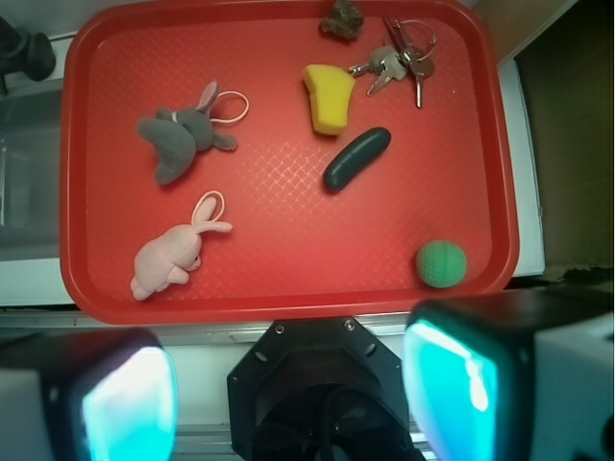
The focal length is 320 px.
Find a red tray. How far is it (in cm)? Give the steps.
Position in the image: (289, 279)
Edges: (61, 165), (508, 149)
Span in the image = √((508 - 61)² + (165 - 149)²) = 447 px
Actual span ≈ 39.7 cm
Depth = focal length × actual span / span in the image = 320 × 39.7 / 447 = 28.4 cm
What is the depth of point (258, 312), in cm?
25.9
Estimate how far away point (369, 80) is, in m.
0.290
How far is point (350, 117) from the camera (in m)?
0.287
